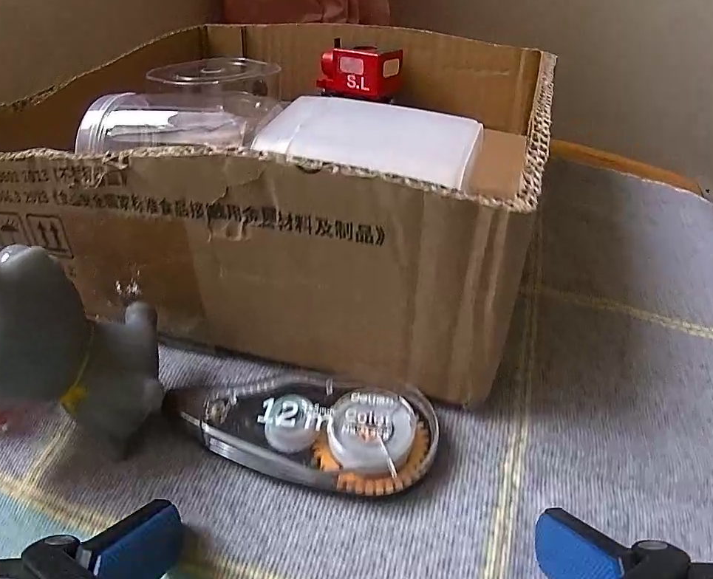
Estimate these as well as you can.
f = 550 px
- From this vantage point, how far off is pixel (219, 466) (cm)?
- 15.6 cm
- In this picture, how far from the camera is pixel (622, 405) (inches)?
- 7.0 in
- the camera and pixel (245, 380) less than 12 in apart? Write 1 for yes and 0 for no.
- 1
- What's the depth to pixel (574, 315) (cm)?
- 21.6 cm
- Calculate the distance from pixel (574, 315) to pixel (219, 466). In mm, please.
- 152 mm
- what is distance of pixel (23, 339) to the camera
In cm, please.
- 12.6 cm
